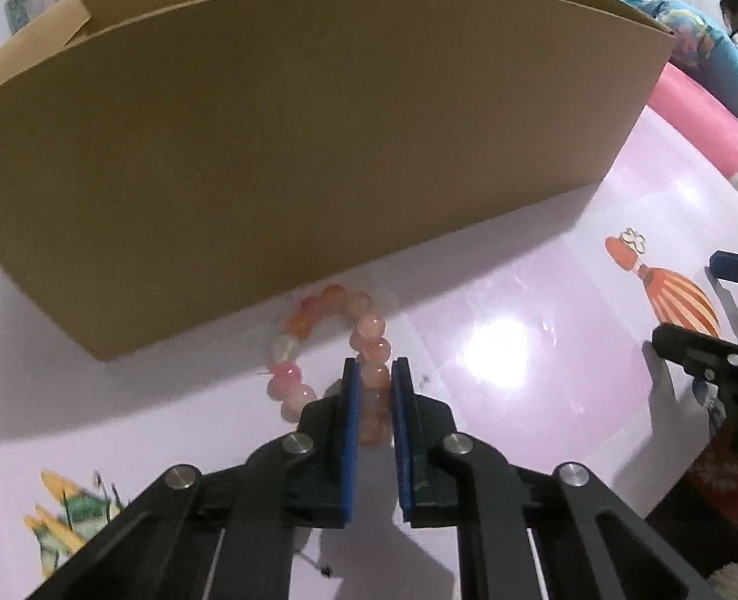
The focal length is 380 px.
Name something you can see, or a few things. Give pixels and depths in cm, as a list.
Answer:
- cardboard box (278, 146): 8.6 cm
- pink table (523, 268): 15.9 cm

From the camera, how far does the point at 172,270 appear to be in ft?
0.339

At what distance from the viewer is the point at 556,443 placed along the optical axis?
0.119 m

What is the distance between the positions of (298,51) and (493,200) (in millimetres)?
117

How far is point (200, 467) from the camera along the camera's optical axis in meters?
0.108

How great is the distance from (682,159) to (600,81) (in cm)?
20.5

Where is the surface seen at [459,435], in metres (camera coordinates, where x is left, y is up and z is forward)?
(-0.021, -0.031, 0.081)

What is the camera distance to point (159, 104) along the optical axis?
0.198ft

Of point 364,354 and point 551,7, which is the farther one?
point 364,354

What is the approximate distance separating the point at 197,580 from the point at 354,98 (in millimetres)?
115

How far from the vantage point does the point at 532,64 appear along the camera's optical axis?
3.73 inches

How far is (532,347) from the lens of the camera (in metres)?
0.139

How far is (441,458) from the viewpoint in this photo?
0.077 m

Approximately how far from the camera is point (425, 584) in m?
0.093

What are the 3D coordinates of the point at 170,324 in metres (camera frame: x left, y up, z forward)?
(0.073, -0.010, 0.125)

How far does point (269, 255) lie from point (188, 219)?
0.111 feet

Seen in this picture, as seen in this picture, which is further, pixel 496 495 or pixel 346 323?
pixel 346 323

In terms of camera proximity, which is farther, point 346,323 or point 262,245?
point 346,323
